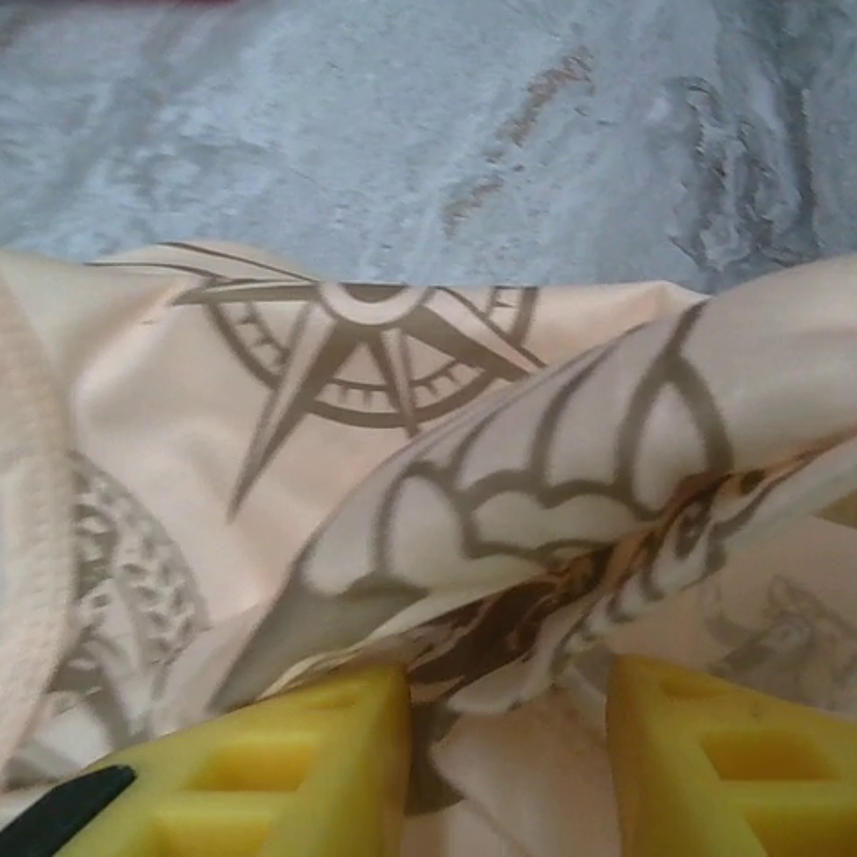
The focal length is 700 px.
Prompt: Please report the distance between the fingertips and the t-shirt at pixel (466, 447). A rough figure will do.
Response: 0.04 m

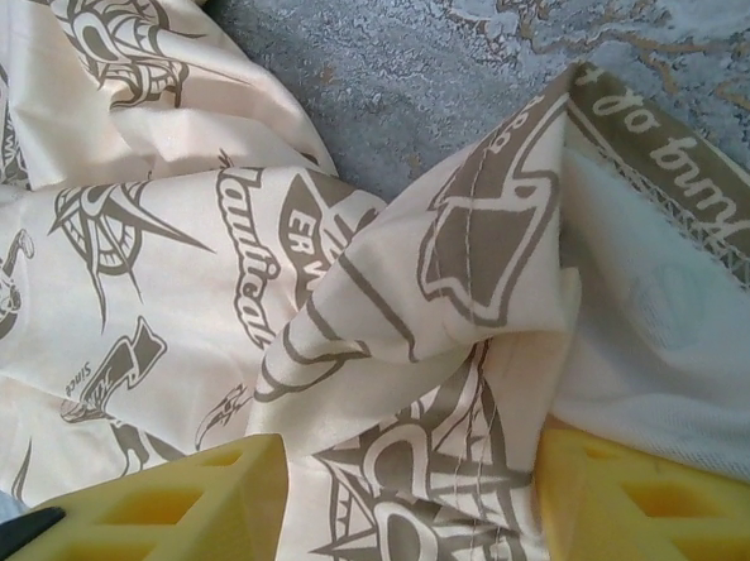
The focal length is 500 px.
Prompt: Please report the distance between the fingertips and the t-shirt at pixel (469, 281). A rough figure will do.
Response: 0.04 m

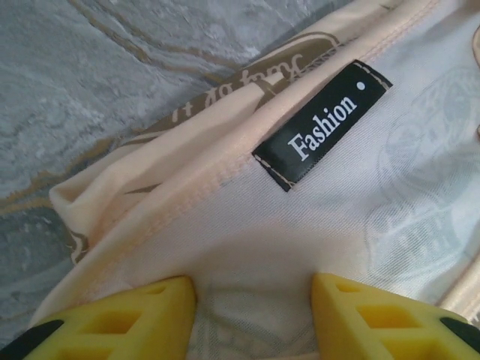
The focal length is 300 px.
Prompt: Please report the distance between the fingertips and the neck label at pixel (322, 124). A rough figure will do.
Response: 0.06 m

